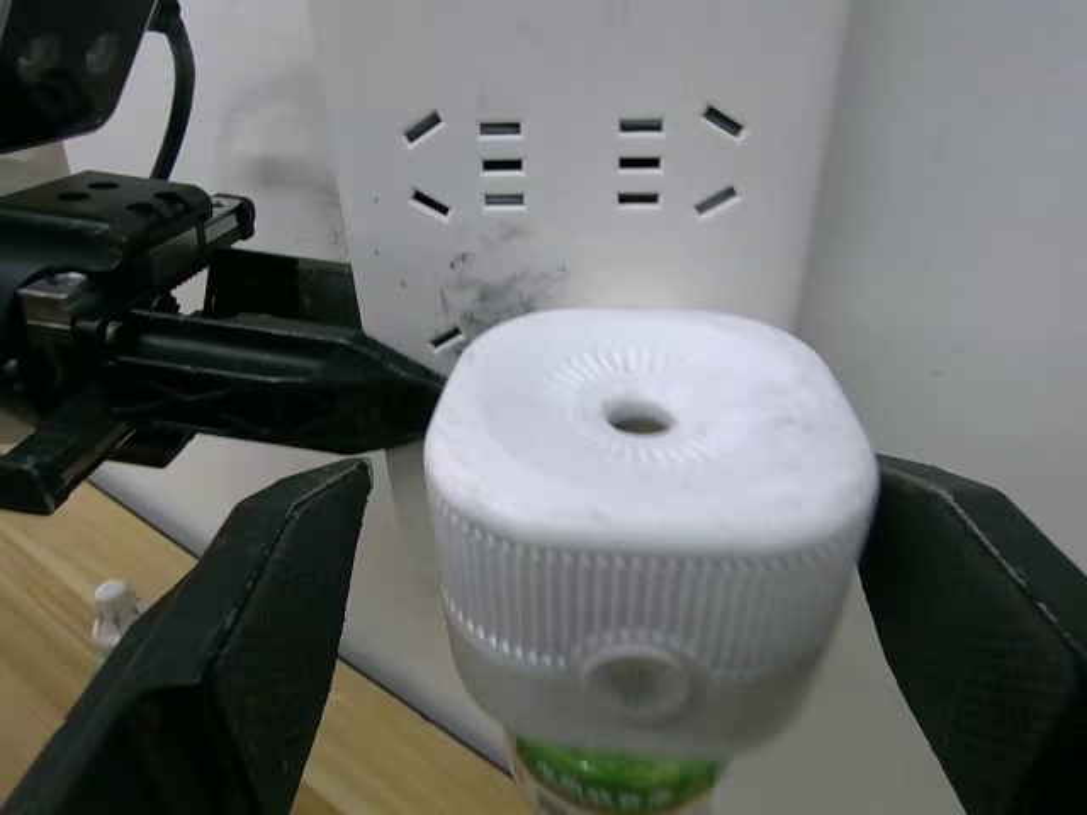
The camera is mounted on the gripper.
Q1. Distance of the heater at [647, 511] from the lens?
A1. By my estimate, the heater at [647, 511] is 7.2 centimetres from the camera.

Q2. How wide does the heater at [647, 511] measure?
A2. Measured across, the heater at [647, 511] comes to 5.0 centimetres.

